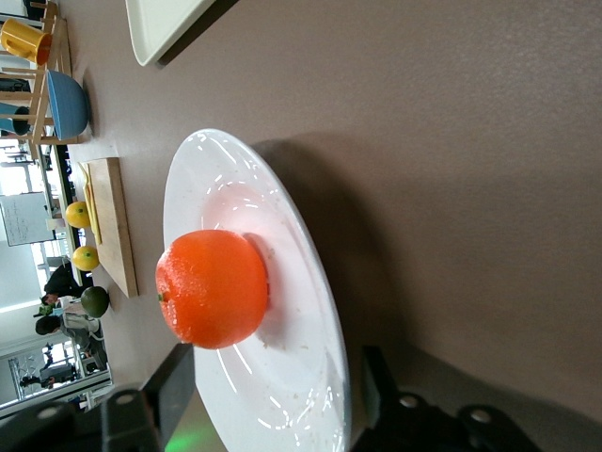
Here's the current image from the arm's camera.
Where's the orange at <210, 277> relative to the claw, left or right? The answer is left.
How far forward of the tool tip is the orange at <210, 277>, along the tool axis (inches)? About 1.4 in.
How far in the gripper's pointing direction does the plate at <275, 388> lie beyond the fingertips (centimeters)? Around 7.1 cm to go.
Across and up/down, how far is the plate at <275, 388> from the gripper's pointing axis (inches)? You'd move 0.3 in left and 2.2 in down.
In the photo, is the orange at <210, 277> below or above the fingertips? In the photo, the orange at <210, 277> is above the fingertips.
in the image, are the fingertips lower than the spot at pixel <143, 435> No.
